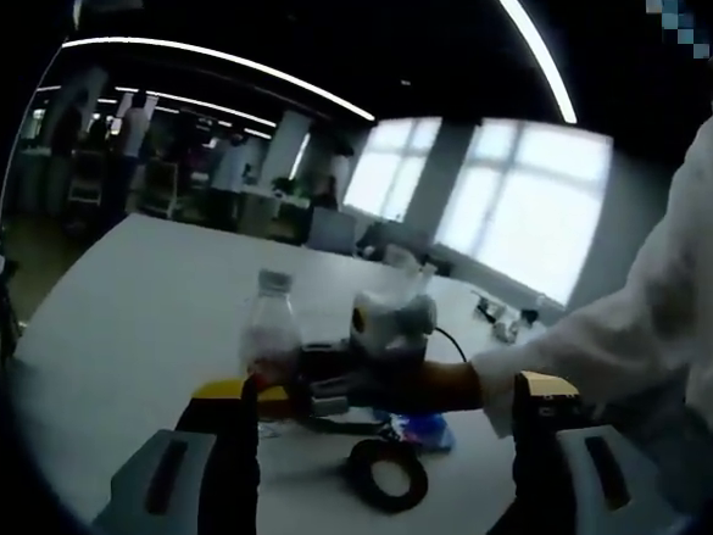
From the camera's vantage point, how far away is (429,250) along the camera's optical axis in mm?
3115

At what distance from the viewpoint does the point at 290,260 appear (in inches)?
37.55

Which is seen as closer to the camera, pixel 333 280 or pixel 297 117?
pixel 333 280

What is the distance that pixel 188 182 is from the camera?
7.291ft

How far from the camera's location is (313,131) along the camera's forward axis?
5077 mm

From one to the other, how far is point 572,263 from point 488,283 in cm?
92.7

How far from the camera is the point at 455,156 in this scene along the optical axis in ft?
9.663

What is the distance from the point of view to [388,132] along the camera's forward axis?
161.35 inches

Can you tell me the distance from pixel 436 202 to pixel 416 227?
43.2 centimetres

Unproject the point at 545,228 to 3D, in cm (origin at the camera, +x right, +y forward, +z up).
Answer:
(179.7, 198.0, 38.2)

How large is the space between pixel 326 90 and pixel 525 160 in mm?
3331

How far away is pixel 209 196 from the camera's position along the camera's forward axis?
8.012 ft

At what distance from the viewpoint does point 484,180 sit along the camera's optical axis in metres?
2.584

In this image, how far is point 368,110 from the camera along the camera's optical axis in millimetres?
4147

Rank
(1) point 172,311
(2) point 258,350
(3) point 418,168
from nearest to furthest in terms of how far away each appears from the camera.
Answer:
(2) point 258,350, (1) point 172,311, (3) point 418,168

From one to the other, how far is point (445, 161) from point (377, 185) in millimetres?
1328

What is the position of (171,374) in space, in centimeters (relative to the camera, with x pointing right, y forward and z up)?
(-26.3, 27.0, -14.6)

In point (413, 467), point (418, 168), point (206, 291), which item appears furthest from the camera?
point (418, 168)

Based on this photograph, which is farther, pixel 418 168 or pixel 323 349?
pixel 418 168

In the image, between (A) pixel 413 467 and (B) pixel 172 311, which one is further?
(B) pixel 172 311

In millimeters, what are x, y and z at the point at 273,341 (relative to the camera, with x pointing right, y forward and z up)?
(-72, 210, -64)

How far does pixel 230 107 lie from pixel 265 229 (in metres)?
3.260

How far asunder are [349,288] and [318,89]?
413.8 centimetres
